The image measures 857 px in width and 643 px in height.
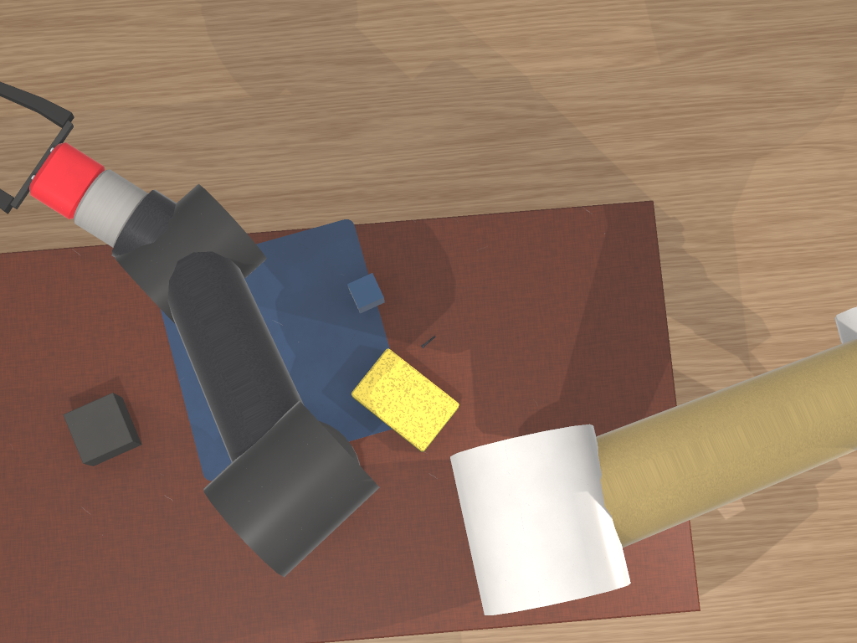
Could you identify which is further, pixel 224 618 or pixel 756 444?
pixel 224 618

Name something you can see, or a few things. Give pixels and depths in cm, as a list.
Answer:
- box (102, 429): 156.7 cm

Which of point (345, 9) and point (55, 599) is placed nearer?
point (55, 599)

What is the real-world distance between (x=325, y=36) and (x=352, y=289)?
89.0cm

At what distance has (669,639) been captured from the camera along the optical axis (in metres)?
2.19

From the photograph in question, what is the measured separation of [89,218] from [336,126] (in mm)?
1032

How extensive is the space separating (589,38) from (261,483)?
57.04 inches

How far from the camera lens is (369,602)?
1583 millimetres

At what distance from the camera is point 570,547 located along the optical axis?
924 mm

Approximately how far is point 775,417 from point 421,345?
67.7 centimetres

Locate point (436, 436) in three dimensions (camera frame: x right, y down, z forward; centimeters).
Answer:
(1.0, 14.0, 161.7)

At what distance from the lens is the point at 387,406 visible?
1.59 m

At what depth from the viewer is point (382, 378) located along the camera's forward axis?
1599mm

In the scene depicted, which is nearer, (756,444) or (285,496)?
(756,444)

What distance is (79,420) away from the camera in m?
1.57

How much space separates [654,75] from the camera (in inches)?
92.54

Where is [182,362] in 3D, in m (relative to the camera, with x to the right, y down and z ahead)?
(-0.302, 0.051, 1.631)

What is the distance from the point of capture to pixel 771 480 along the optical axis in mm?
1023
